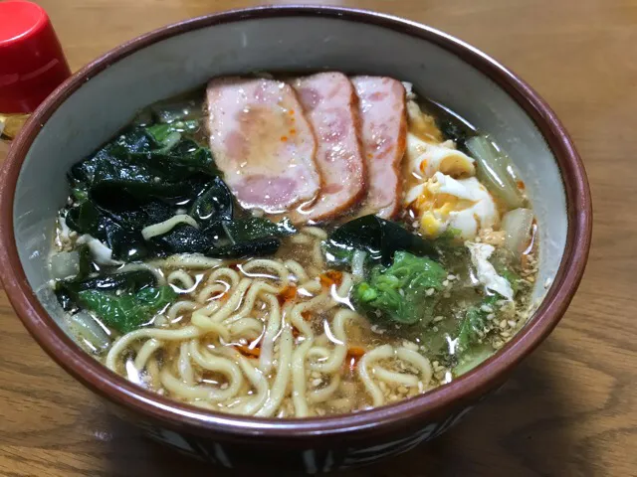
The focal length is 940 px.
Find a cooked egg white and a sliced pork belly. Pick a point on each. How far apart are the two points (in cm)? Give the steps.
Cooked egg white: pixel (452, 206), depth: about 31.0 cm
Sliced pork belly: pixel (332, 143), depth: about 33.8 cm
Gap across the image: about 4.6 cm
Depth gap = 33.8 - 31.0 = 2.8 cm
Straight-line distance = sqrt(gap across the image^2 + depth gap^2) = sqrt(4.6^2 + 2.8^2) = 5.4 cm
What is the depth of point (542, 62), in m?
0.397
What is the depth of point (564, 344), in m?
0.305
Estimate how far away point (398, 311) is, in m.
0.288
